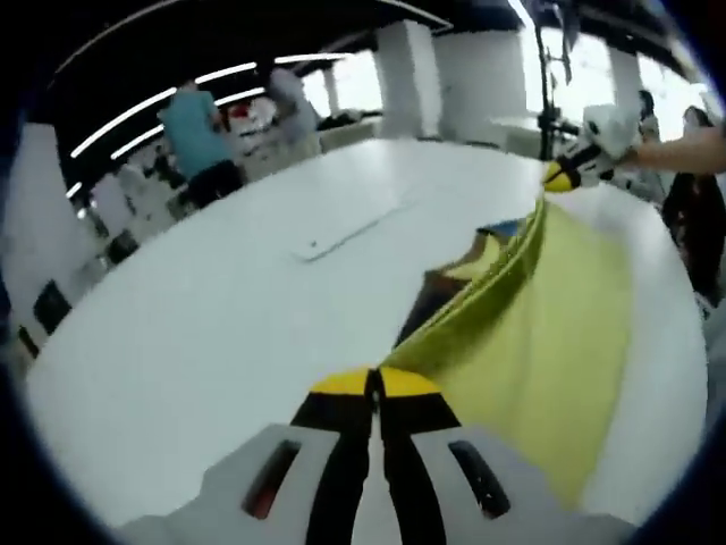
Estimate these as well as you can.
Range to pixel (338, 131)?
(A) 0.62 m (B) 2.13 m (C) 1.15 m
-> B
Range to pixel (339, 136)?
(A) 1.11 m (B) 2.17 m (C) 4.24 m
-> B
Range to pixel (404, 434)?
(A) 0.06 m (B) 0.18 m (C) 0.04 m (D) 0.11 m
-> A
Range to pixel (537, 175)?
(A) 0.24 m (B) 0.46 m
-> B
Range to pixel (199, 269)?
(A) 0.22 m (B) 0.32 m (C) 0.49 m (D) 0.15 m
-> B
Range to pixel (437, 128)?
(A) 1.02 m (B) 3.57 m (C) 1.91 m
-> B
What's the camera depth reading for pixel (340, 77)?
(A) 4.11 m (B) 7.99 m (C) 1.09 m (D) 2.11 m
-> A
